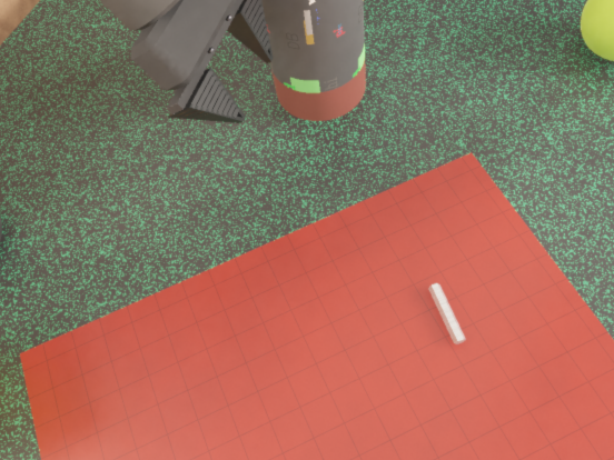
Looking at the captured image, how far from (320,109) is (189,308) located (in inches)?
8.52

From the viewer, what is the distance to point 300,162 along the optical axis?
568mm

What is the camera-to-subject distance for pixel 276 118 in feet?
1.956

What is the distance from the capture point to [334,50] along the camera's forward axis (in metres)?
0.515

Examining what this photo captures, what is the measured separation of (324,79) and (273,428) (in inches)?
11.43

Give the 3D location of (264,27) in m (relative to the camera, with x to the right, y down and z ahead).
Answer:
(-0.031, -0.149, 0.455)

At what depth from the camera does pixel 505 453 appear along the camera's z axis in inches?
17.01

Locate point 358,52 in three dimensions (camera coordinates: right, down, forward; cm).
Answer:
(4.5, -15.5, 54.2)

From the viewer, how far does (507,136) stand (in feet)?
1.833

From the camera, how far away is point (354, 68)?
549 millimetres

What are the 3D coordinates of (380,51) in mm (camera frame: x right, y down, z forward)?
(74, -180, 624)

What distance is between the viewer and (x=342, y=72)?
0.541m

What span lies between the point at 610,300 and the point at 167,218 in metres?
0.368

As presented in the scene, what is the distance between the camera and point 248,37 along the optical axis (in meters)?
0.448

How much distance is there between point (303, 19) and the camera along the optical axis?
0.481 meters

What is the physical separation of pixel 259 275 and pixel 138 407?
0.138m

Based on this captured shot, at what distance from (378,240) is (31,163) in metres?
0.344
